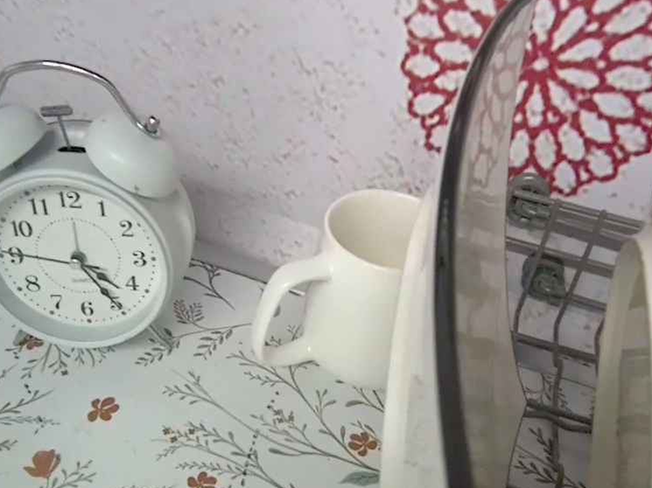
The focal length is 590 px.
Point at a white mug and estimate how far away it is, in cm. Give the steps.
Pixel: (351, 279)
Endpoints: (317, 362), (349, 193)
Span in pixels = sqrt((349 - 317)**2 + (362 - 193)**2) = 172 px
True span ~ 9.9 cm
Distance from the camera = focal length * true span / span in pixels = 590 * 9.9 / 172 = 34.0 cm
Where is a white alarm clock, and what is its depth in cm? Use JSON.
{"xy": [83, 232], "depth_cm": 31.8}
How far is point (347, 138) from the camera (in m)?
0.418
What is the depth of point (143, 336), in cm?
37.5
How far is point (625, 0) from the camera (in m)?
0.327
